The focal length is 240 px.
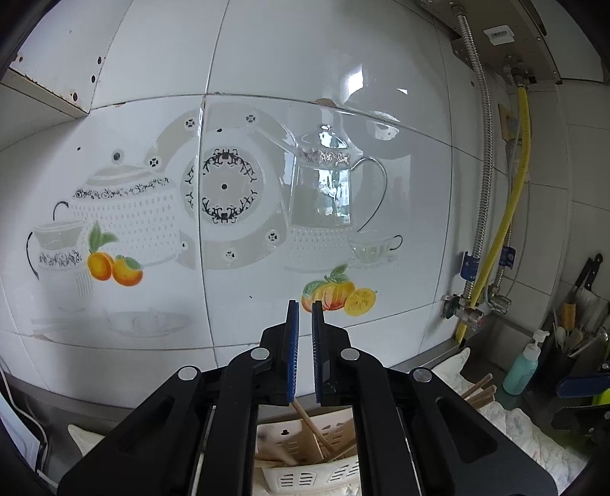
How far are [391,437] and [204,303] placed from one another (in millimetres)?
204

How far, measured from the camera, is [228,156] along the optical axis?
0.186 metres

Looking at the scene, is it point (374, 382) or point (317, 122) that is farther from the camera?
point (317, 122)

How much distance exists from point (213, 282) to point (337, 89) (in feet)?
0.756

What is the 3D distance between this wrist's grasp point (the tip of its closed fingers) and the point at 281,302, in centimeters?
11.2

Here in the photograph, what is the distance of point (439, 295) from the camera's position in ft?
1.119

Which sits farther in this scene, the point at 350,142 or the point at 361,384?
the point at 350,142

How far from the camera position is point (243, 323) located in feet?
0.746

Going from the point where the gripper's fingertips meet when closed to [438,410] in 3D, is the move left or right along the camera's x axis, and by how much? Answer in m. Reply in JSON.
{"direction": "right", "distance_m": 0.039}

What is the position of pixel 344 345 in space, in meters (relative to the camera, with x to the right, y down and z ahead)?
(0.015, 0.039, 0.088)

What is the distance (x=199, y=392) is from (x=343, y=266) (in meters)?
0.209

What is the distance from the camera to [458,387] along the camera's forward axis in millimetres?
373

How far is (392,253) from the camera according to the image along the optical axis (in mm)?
277

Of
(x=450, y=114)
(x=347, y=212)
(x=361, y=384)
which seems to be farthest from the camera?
(x=450, y=114)

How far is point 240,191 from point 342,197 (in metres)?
0.102

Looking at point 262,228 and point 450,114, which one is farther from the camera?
point 450,114

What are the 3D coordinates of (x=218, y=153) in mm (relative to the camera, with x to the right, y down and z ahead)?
(-77, -81, 182)

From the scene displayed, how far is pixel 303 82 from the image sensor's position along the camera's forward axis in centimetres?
19.1

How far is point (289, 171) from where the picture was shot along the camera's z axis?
0.209 metres

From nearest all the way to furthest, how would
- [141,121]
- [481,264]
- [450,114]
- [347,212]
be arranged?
[141,121]
[347,212]
[450,114]
[481,264]

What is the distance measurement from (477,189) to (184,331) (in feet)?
1.576

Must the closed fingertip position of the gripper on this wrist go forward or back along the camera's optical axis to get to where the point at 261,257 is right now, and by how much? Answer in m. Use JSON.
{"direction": "forward", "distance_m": 0.088}

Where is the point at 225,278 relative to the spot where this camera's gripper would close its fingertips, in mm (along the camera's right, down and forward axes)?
(-76, -5, 80)

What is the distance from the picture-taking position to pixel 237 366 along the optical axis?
0.072 m

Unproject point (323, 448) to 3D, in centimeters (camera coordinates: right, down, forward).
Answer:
(2.1, 25.5, 21.6)

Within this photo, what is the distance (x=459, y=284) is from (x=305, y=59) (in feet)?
1.368

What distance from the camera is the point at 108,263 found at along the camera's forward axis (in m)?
0.162
